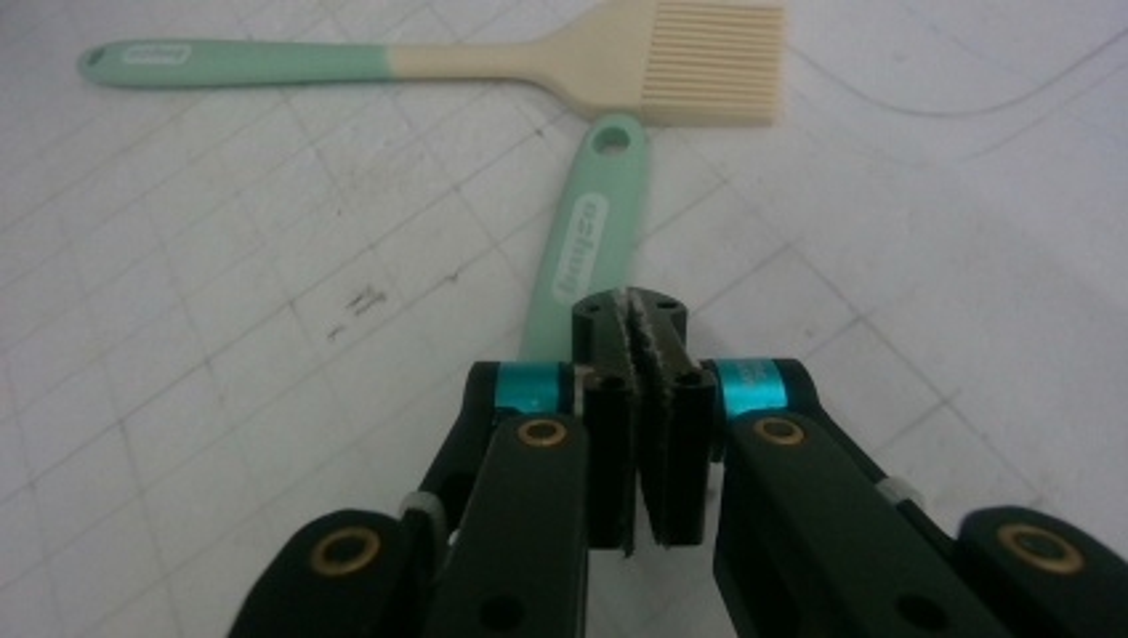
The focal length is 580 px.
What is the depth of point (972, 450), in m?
0.096
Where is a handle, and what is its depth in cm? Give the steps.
Location: (586, 259)
Endpoints: (553, 230), (629, 252)
Apparent size = sqrt((629 - 553)**2 + (252 - 230)**2) = 79 px
Real size ~ 1.7 cm
Distance from the camera = focal length * real size / apparent size = 580 * 1.7 / 79 = 12.5 cm
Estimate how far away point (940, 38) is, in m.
0.124
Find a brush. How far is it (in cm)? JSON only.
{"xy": [669, 59], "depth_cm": 12.8}
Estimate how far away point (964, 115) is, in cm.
11.7
